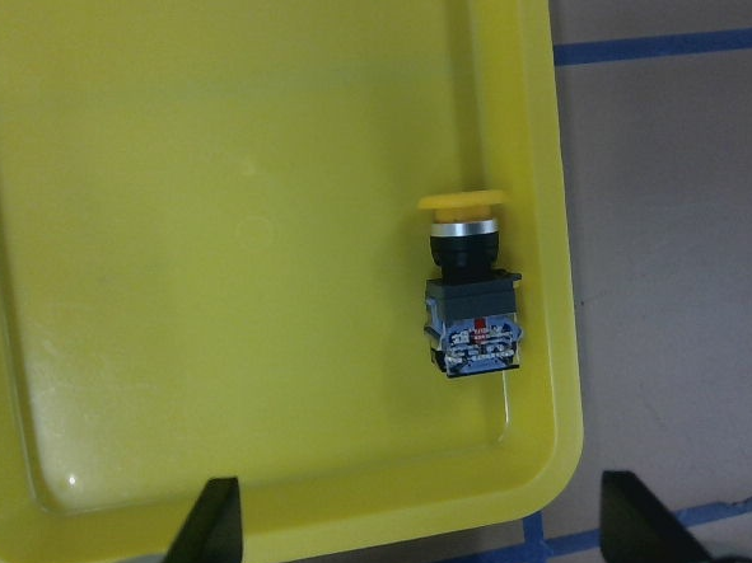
Left/right offset of the yellow tray at x=205, y=153 with respect to the end effector?

It comes to 0.084 m left.

Where is the yellow tray at x=205, y=153 vertically relative to where my hand is pointing, in the wrist camera image?

Jog 0.099 m up.

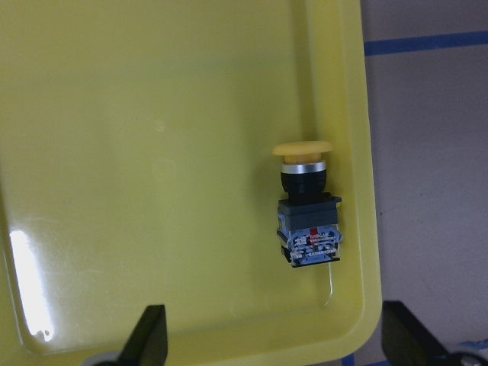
Left/right offset of the yellow tray at x=146, y=110 with respect to the end effector?

It comes to 0.076 m left.

Where is the yellow tray at x=146, y=110 vertically relative to where my hand is pointing, in the wrist camera image?

Jog 0.096 m up.

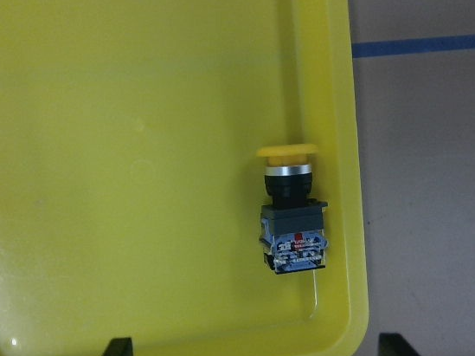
Left/right offset of the yellow tray at x=111, y=116 with respect to the end effector?

It comes to 0.082 m left.

Where is the yellow tray at x=111, y=116 vertically relative to where my hand is pointing, in the wrist camera image?

Jog 0.098 m up.

